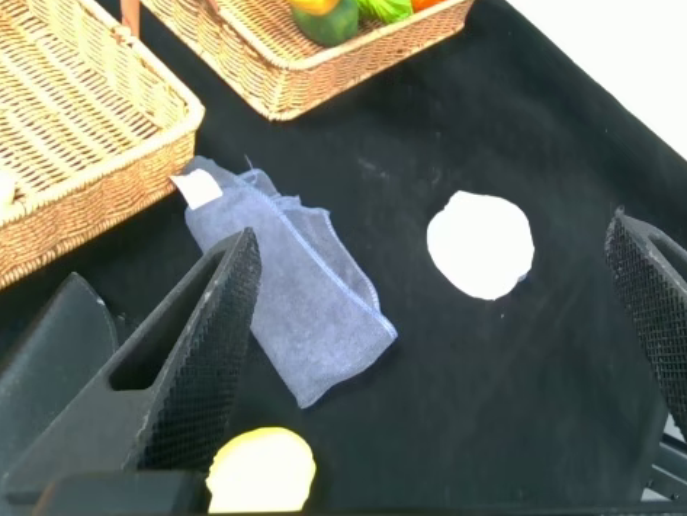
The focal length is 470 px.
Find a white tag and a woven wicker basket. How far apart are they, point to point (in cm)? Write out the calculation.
White tag: at (198, 188), depth ≈ 35.4 cm
Woven wicker basket: at (66, 109), depth ≈ 36.8 cm
Difference across the image ≈ 12.9 cm
Depth difference = 36.8 - 35.4 = 1.4 cm
Total distance = √(difference across the image² + depth difference²) = √(12.9² + 1.4²) = 13.0 cm
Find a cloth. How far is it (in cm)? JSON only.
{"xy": [324, 333], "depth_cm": 33.8}
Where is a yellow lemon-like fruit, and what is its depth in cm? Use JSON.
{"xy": [263, 470], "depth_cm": 26.0}
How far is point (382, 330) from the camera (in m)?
0.35
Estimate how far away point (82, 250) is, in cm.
32.6
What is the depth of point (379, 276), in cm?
41.0
